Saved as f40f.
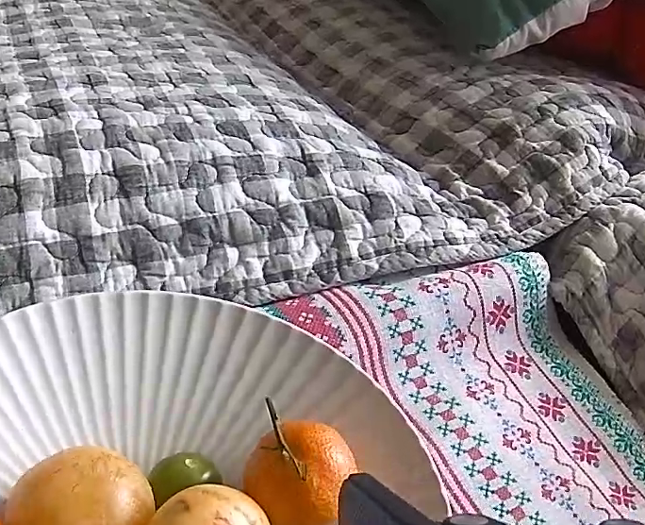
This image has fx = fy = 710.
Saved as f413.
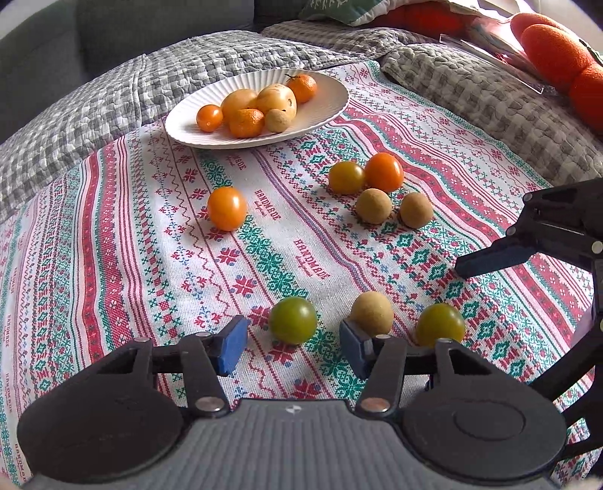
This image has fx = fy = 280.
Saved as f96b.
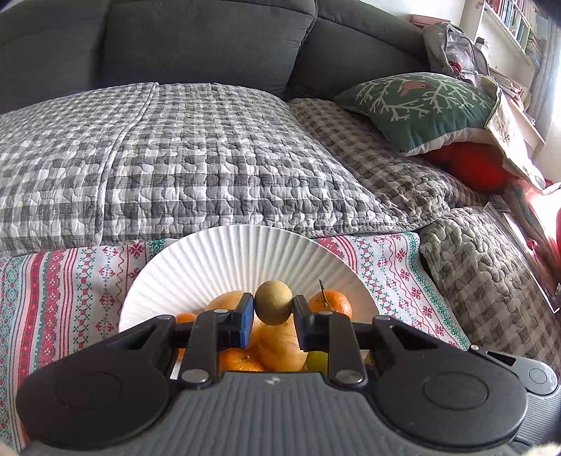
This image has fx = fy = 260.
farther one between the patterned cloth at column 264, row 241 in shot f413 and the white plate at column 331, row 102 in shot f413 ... The white plate
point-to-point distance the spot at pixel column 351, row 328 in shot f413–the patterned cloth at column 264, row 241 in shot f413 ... 10.7 centimeters
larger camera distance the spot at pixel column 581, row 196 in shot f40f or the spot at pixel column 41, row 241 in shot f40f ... The spot at pixel column 581, row 196 in shot f40f
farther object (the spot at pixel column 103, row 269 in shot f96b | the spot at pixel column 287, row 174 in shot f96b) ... The spot at pixel column 287, row 174 in shot f96b
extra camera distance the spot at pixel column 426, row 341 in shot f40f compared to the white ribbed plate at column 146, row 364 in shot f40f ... 6.1 centimeters
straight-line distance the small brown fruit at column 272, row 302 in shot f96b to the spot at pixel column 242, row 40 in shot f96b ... 69.6 centimeters
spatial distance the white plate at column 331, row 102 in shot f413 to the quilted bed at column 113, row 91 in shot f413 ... 36.9 centimeters
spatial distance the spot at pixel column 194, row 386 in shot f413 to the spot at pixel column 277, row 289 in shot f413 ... 12.1 centimeters
